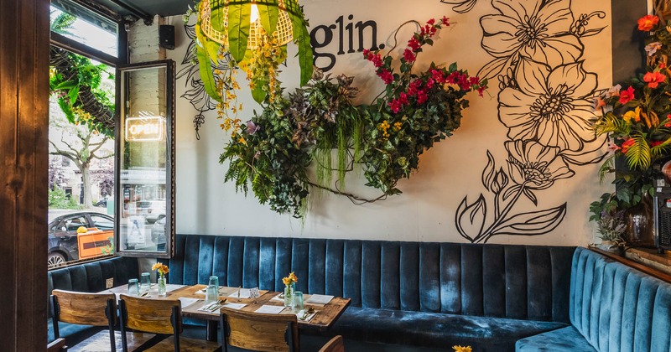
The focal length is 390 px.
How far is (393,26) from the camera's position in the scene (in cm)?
363

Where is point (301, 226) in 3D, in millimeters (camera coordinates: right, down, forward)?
(-338, 505, 3850)

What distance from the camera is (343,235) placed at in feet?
12.3

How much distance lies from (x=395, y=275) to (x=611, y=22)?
2743 millimetres

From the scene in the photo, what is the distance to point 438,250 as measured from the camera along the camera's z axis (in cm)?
333

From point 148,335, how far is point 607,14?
4.38m

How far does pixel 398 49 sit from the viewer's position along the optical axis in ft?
11.9

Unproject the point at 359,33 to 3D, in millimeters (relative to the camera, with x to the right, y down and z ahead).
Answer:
(230, -1371, 3730)

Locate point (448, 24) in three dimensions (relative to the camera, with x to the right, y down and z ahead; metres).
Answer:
(0.97, -1.31, 3.34)

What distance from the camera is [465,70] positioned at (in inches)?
127

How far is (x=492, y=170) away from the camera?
3.38 meters

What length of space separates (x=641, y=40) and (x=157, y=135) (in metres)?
4.46

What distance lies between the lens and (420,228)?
354cm

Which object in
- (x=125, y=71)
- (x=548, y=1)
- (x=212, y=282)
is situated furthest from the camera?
(x=125, y=71)

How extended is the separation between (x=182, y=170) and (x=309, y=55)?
298 centimetres

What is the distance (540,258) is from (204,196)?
328cm

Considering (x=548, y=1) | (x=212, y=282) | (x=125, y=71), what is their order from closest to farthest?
(x=212, y=282) → (x=548, y=1) → (x=125, y=71)

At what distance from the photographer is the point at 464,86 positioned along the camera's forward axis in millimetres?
3148

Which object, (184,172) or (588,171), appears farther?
(184,172)

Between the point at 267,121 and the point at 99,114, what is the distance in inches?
77.5

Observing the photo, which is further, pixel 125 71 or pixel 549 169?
pixel 125 71

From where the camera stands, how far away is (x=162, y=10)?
4211 millimetres

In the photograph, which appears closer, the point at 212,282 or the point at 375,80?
the point at 212,282
